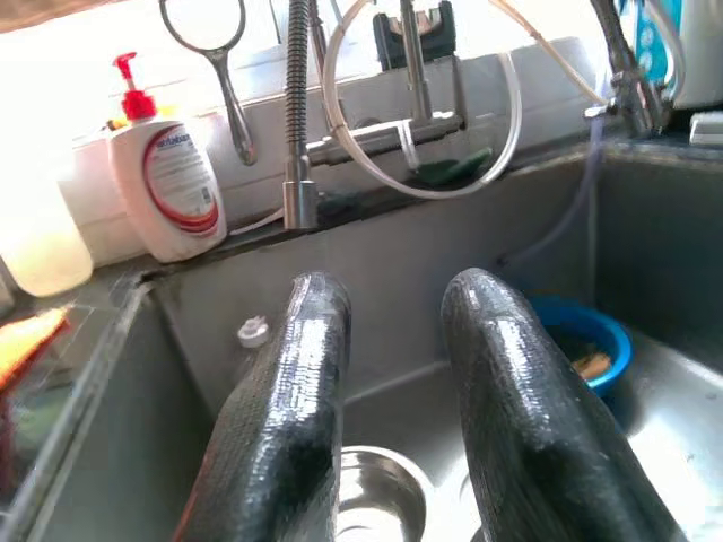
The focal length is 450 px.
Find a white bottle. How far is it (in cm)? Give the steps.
Location: (166, 183)
Endpoints: (120, 57), (193, 255)
Apparent size = √((193 − 120)² + (255 − 57)²) = 211 px
True size ≈ 18.4 cm
Distance from the camera = focal length × true size / apparent size = 450 × 18.4 / 211 = 39.2 cm
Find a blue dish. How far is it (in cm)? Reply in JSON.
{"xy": [578, 321], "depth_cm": 51.5}
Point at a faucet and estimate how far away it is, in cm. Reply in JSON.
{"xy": [641, 104], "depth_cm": 34.4}
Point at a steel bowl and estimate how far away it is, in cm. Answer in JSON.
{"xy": [385, 491], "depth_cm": 39.6}
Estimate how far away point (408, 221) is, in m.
0.49
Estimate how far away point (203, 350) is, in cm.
45.7
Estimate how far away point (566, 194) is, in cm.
53.1
